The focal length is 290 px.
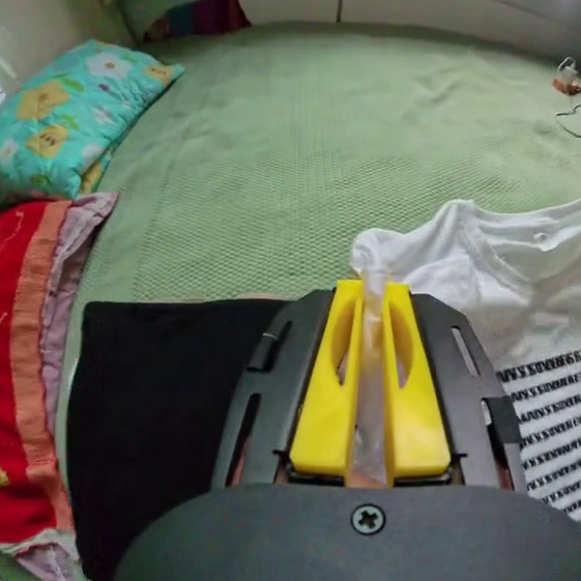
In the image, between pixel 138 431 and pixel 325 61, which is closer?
pixel 138 431

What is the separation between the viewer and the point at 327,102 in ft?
2.092

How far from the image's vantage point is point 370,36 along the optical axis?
88.2 cm

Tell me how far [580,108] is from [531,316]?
1.048 m

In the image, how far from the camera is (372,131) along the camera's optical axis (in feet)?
1.825

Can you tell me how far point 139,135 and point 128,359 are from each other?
66.3 centimetres

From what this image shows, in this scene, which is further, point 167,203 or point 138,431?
point 167,203

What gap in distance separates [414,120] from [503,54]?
94.4 cm

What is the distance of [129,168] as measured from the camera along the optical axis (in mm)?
634

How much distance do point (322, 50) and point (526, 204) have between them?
86.6 cm

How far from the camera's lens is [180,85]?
0.811 meters

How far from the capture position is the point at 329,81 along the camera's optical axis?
0.694 m

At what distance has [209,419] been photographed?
29.1cm

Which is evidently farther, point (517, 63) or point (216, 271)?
point (517, 63)

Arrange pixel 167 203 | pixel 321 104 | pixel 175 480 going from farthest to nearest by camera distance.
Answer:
pixel 321 104 > pixel 167 203 > pixel 175 480

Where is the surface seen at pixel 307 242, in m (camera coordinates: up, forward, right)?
(0.072, 0.442, 0.024)

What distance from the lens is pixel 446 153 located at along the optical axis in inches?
19.74

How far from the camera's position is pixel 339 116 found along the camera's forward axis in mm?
598

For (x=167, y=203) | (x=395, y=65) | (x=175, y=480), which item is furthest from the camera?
(x=395, y=65)

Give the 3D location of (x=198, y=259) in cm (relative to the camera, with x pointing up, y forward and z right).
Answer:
(5.0, 47.5, -15.2)

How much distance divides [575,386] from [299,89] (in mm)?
897

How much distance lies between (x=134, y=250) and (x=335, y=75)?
701mm

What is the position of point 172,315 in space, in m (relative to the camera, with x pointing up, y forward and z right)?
(-0.029, 0.355, -0.147)
